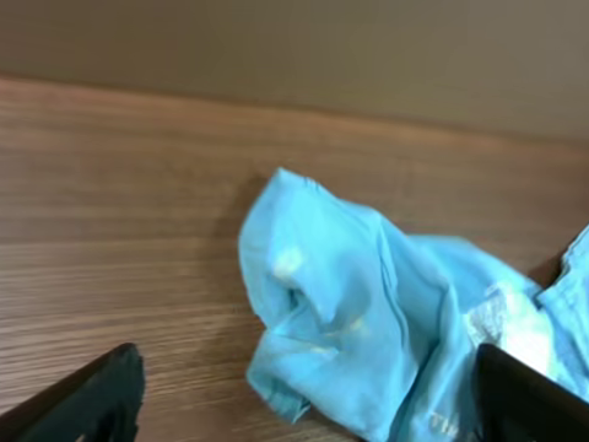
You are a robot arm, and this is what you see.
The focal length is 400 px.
How far is the blue cloth @ (x=366, y=292) from the end of the gripper fingers? Use a full sentence.
Answer:
The distance separating the blue cloth @ (x=366, y=292) from the fingertips is 14.4 centimeters.
